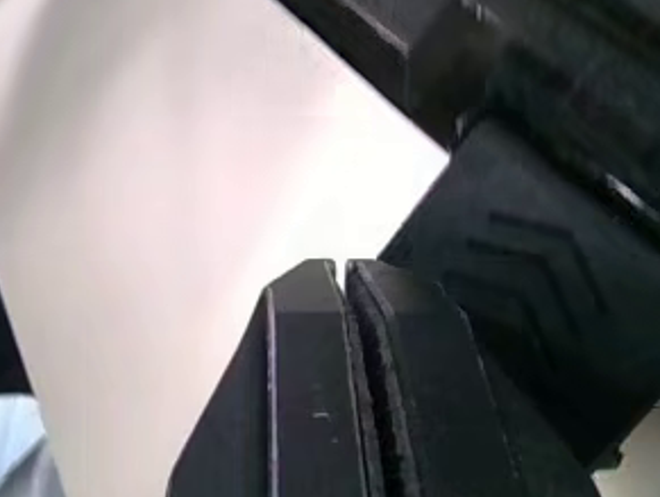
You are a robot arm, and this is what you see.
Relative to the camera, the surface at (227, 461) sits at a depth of 6.4 cm.
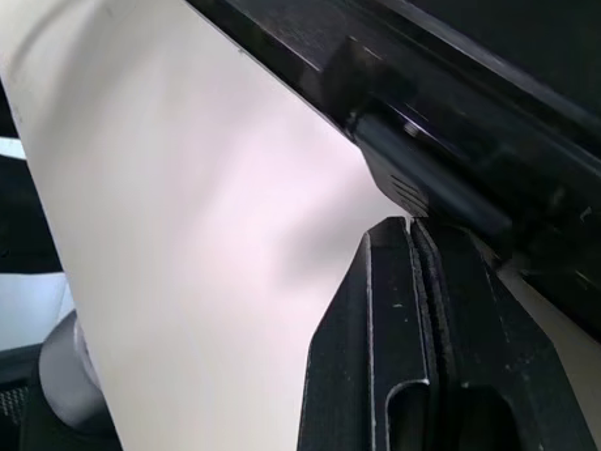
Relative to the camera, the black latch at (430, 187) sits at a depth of 7.8 cm.
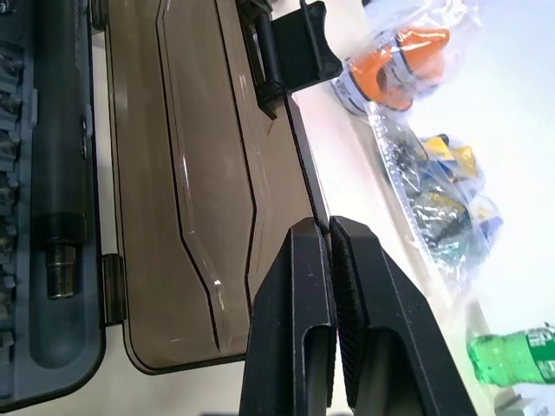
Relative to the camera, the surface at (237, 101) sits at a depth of 12.5 cm.
